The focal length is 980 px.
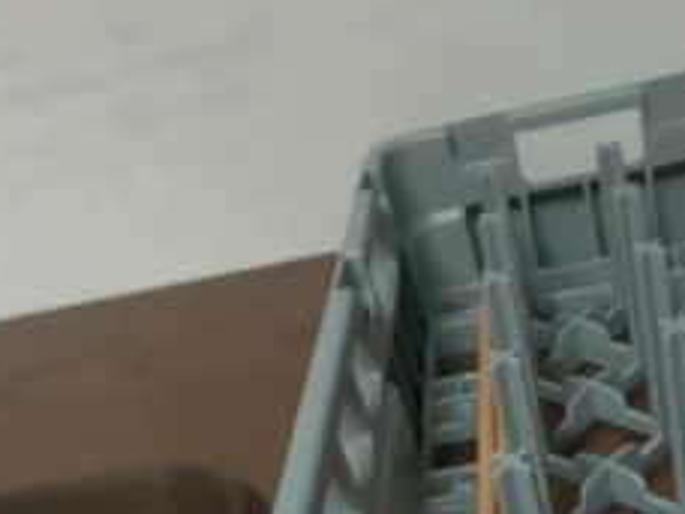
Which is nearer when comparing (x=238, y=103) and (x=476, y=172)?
(x=476, y=172)

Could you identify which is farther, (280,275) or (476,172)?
(280,275)

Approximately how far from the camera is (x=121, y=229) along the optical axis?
0.646 metres

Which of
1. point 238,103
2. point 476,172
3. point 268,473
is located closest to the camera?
point 268,473

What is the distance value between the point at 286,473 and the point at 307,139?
37.2cm

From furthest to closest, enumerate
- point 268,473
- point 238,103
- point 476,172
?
point 238,103 > point 476,172 > point 268,473

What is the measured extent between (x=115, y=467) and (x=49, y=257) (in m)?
0.226

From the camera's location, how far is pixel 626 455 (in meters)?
0.344

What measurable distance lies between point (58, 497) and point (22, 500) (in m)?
0.019

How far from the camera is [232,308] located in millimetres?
606

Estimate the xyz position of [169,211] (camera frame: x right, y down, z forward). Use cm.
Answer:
(-10.7, -2.7, 63.5)

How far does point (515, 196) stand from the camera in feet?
1.552

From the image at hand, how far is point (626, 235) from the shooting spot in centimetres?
44.6

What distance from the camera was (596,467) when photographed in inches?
13.52

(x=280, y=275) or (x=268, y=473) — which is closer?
(x=268, y=473)

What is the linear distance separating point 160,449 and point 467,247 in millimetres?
180

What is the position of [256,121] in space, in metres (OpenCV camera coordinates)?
(-0.049, -0.079, 0.604)

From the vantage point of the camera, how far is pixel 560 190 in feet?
1.538

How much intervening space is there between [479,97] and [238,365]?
8.20 inches

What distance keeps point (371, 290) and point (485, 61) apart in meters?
0.240

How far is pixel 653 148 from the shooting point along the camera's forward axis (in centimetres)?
45.4

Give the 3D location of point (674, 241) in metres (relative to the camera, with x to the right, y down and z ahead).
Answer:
(0.161, -0.007, 0.464)

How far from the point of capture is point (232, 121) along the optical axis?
1.989 ft
